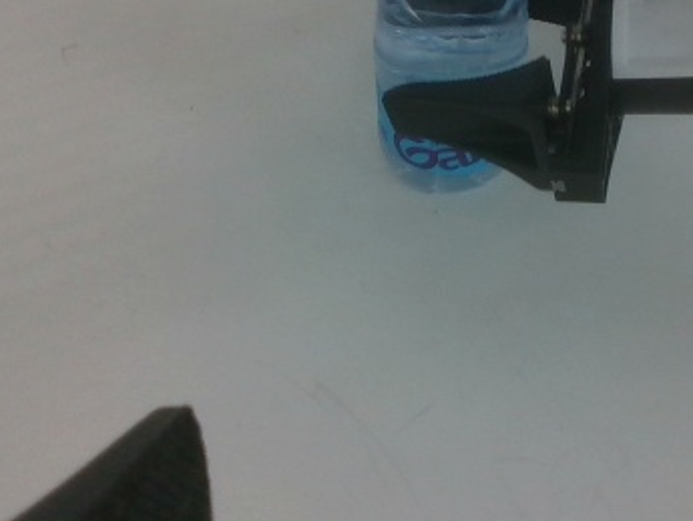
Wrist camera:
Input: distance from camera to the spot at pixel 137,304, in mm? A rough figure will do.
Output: The depth is 426 mm.
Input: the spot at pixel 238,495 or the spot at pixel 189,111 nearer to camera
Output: It looks like the spot at pixel 238,495 is nearer.
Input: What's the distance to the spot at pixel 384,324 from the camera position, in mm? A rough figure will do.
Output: Estimated at 410 mm.
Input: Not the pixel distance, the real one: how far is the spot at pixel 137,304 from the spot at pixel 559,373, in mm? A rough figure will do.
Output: Around 190 mm.
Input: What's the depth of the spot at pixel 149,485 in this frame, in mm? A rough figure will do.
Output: 102 mm from the camera.
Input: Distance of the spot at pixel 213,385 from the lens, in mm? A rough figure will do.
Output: I'd estimate 400 mm.
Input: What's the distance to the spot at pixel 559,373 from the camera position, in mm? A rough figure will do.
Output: That's 390 mm.
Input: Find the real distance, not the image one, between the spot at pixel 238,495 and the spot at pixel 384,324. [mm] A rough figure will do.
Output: Somewhere around 95 mm.
